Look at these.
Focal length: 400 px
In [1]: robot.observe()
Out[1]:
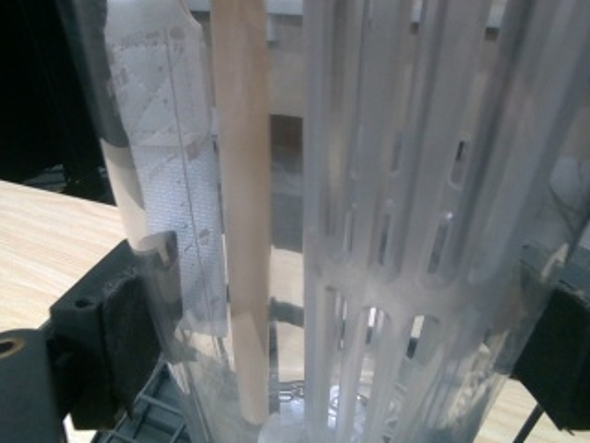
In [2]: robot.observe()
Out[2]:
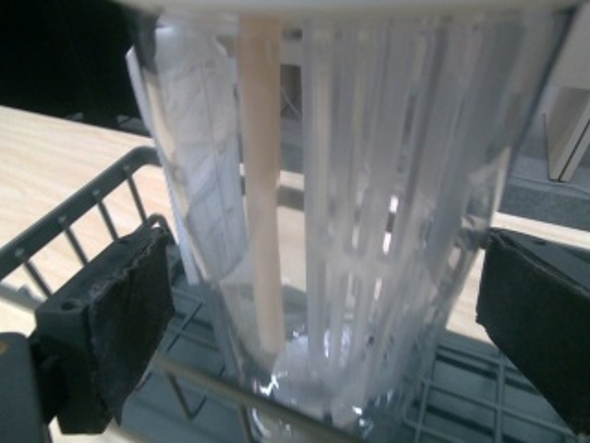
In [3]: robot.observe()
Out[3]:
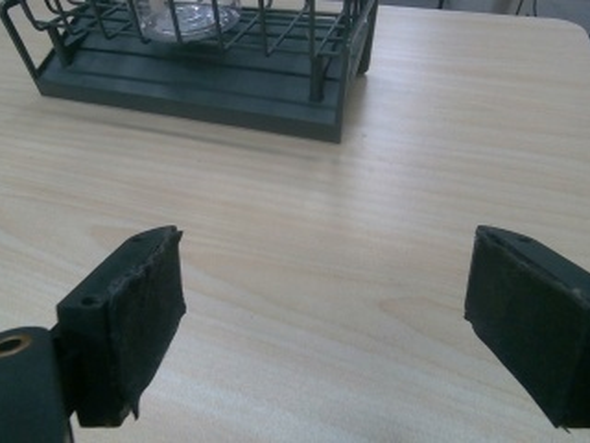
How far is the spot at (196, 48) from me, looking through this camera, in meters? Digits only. 0.278
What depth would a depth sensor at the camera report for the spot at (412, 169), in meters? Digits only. 0.230
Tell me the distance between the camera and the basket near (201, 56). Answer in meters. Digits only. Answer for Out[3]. 0.274
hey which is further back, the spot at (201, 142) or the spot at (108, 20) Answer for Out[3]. spot at (108, 20)
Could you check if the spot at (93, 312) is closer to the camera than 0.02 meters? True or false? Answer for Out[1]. False.
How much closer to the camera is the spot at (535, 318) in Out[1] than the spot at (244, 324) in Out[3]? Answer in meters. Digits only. 0.091
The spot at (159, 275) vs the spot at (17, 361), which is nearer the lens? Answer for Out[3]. spot at (17, 361)
